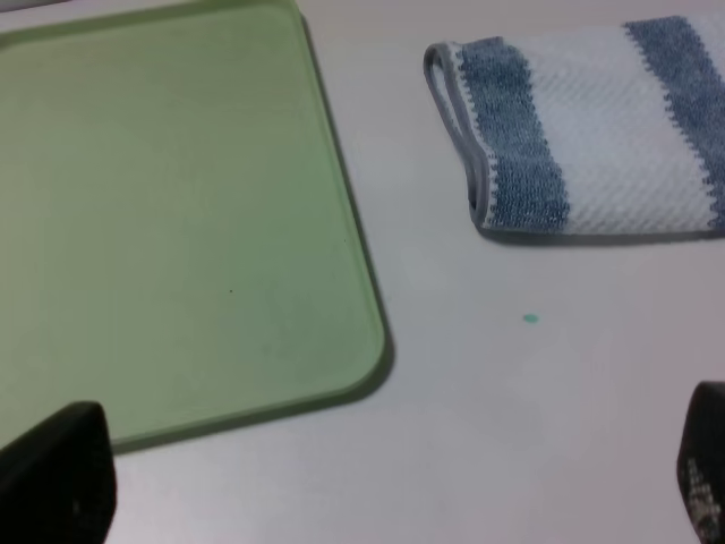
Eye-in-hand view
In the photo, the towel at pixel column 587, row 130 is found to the right of the gripper.
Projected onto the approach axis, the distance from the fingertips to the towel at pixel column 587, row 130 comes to 35.7 centimetres.
